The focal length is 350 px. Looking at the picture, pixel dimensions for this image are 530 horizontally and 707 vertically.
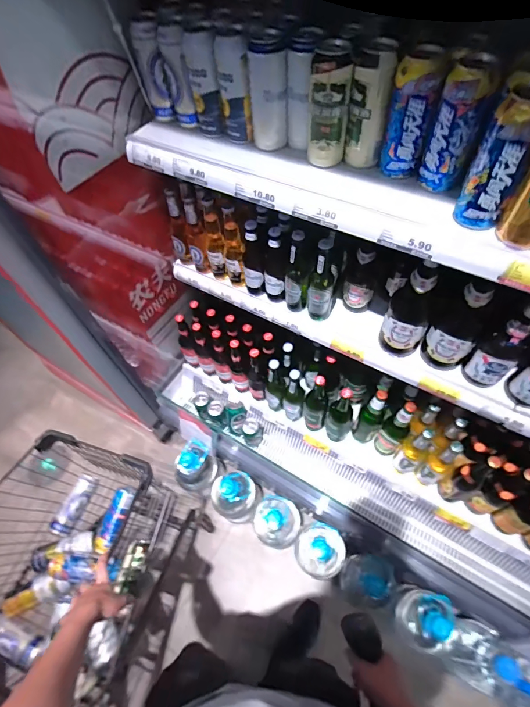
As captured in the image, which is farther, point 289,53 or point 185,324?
point 185,324

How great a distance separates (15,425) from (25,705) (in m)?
1.704

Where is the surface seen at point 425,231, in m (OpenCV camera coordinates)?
(0.295, -0.224, 0.645)

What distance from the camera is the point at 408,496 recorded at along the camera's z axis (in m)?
1.102

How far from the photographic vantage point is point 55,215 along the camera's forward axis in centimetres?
128.8

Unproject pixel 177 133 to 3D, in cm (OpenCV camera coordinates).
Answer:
(-18.6, -46.9, 75.0)

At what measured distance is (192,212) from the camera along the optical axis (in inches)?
34.74

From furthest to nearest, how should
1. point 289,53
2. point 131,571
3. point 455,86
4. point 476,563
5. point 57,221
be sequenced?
point 57,221
point 476,563
point 131,571
point 289,53
point 455,86

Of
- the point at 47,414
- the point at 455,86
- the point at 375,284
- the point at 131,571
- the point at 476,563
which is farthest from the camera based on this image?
the point at 47,414

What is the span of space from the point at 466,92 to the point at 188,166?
49.6 centimetres

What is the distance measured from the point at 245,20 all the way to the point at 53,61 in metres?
0.348

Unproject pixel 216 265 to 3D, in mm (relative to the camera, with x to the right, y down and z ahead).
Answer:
(-135, -243, 979)

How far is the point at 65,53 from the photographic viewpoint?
635 millimetres

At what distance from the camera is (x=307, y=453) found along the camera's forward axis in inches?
50.16

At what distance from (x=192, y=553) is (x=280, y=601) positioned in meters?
0.381

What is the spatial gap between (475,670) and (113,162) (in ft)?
5.798

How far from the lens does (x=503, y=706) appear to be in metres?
1.096

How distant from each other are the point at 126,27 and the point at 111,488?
118.5cm

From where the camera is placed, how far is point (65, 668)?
0.485 m

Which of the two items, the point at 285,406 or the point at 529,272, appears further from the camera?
the point at 285,406

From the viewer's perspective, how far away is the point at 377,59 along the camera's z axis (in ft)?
1.649

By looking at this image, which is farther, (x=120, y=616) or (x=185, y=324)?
(x=185, y=324)

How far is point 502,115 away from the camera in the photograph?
0.421m
